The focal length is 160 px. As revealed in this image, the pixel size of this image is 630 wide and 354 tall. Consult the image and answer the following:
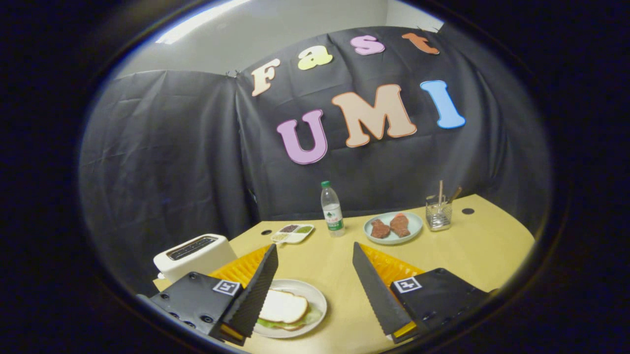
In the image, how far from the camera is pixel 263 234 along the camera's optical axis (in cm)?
71.3

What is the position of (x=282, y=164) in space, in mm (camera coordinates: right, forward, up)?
(-230, 988, 133)

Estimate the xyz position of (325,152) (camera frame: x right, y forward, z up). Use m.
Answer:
(0.034, 0.882, 0.197)

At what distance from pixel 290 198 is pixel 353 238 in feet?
1.88

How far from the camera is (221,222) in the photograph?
31.86 inches

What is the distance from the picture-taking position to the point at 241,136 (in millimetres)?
1008

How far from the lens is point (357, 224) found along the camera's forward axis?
0.66 meters

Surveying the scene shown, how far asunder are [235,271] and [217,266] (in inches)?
11.88

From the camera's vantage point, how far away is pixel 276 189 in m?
1.03

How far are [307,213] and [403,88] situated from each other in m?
1.01

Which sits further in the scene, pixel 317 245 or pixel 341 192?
pixel 341 192

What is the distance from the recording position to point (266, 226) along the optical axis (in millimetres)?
813

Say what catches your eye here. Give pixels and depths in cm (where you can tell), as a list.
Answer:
- water bottle [332,209]
- yellow table [482,246]
- pale blue plate [413,226]: 47.7 cm
- white plate [315,294]: 27.0 cm
- white toaster [194,255]: 23.4 cm

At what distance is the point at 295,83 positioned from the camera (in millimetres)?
839

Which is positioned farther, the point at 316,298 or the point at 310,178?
the point at 310,178

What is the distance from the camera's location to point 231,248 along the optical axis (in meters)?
0.34

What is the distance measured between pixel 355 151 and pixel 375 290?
0.80 m

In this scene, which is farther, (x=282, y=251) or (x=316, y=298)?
(x=282, y=251)
